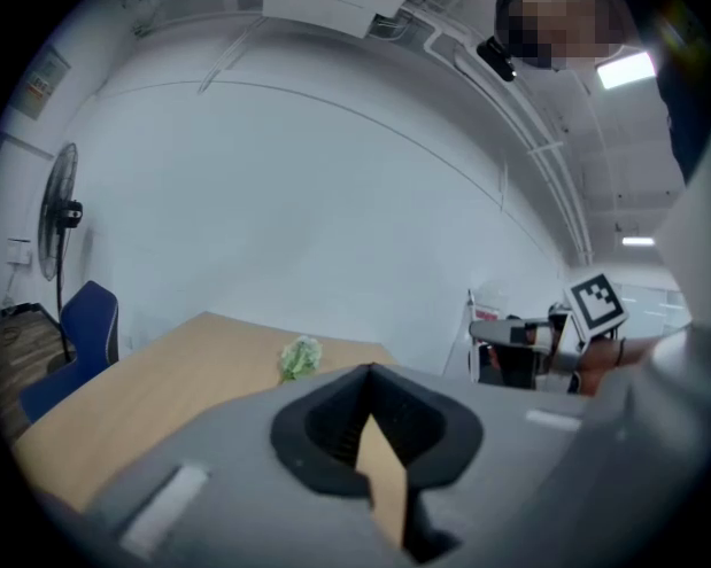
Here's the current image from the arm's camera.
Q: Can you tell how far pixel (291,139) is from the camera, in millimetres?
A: 781 mm.
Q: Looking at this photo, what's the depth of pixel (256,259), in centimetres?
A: 81.2 cm.
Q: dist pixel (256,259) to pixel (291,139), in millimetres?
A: 711 mm.
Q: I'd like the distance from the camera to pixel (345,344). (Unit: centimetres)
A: 89.9 cm.
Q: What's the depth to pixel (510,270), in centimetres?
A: 144.0 cm.
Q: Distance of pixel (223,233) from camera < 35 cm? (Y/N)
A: N.
